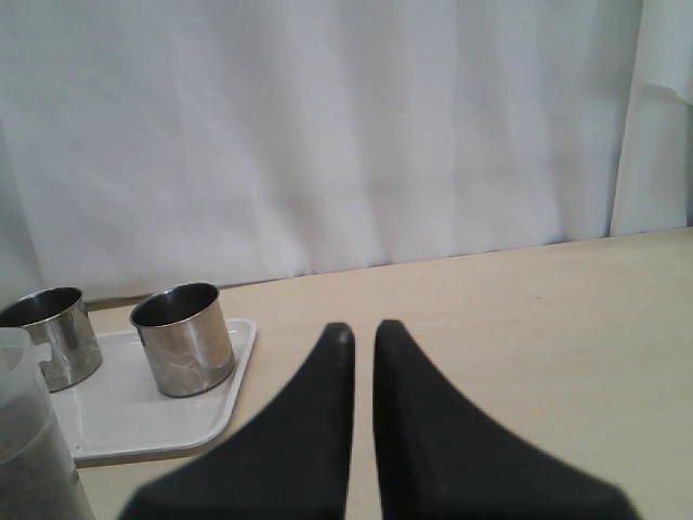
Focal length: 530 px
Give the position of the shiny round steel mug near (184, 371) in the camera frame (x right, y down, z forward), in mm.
(-150, 124, 502)

